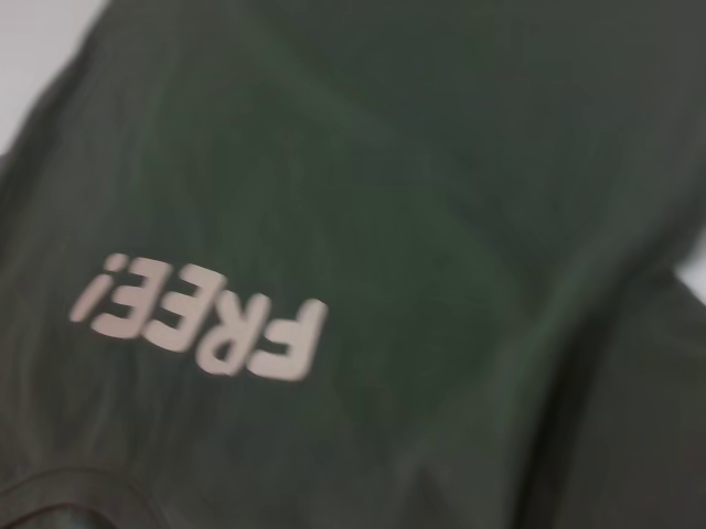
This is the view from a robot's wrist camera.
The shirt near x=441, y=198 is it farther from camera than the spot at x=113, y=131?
no
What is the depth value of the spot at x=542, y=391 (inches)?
11.1 inches
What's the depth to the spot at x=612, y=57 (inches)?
14.8 inches
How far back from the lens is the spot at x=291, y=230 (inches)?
15.6 inches
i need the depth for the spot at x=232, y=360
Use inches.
14.3 inches
